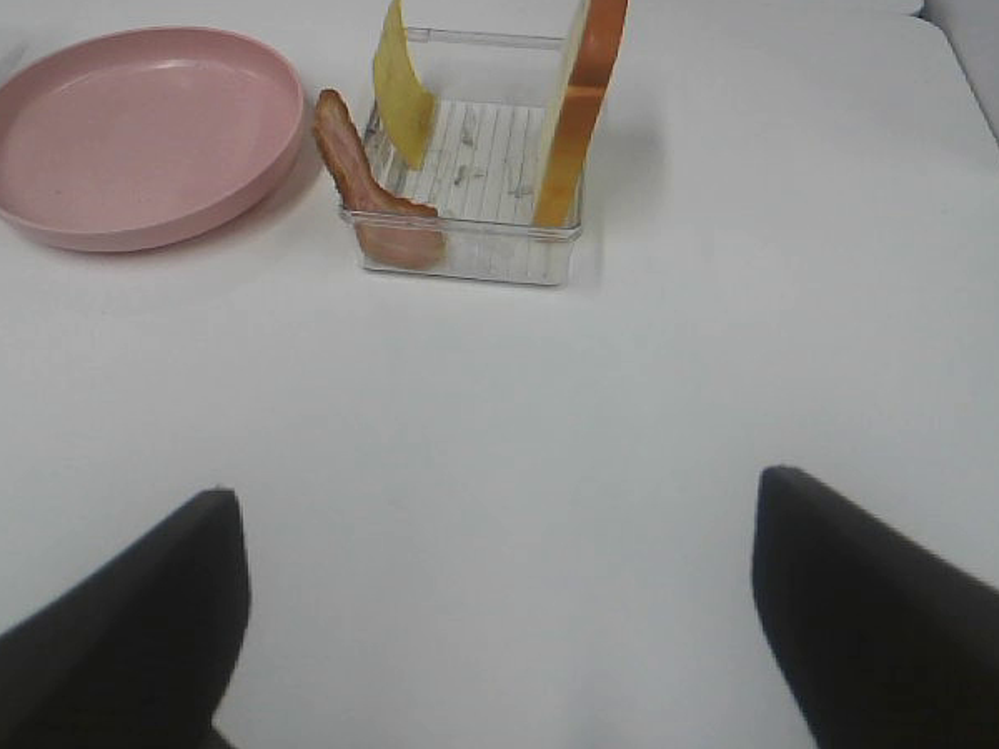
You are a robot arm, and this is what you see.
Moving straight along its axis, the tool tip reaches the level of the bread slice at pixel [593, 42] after 32.6 cm.
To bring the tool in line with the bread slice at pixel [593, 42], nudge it right.
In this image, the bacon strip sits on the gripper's left.
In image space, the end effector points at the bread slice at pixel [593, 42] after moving up.
